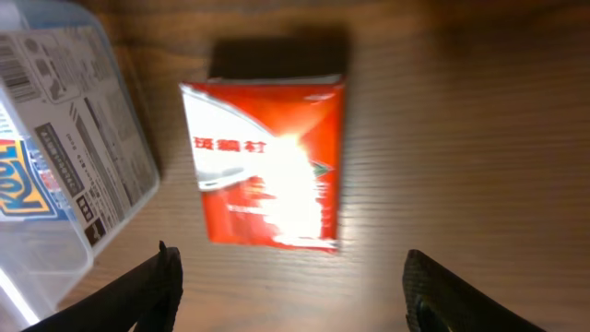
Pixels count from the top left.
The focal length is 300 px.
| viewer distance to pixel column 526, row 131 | 14.2 centimeters |
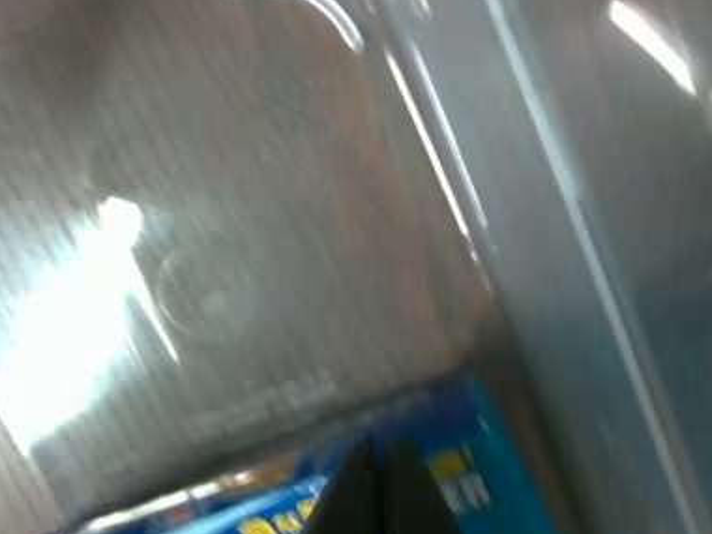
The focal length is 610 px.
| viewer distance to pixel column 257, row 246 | 13.3 centimeters |
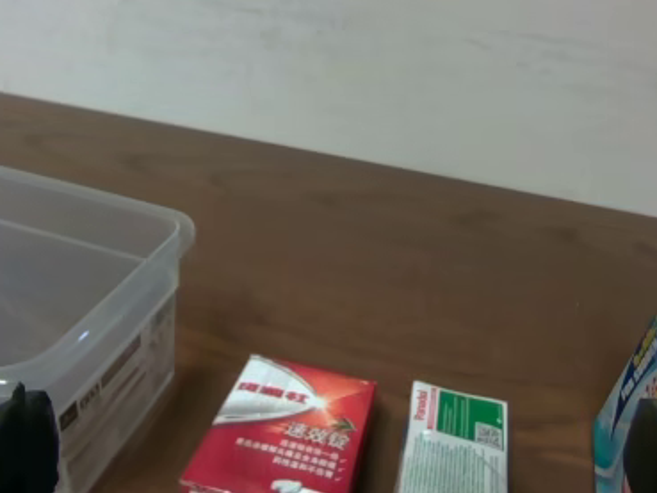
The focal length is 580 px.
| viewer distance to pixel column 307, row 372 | 30.5 centimeters |
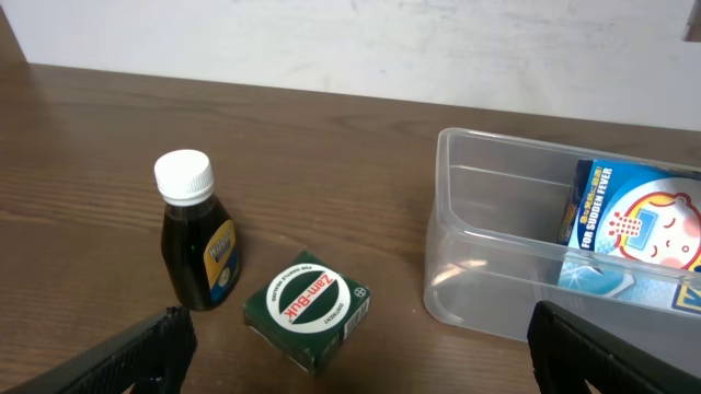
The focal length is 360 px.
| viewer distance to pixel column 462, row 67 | 54.6 centimeters |
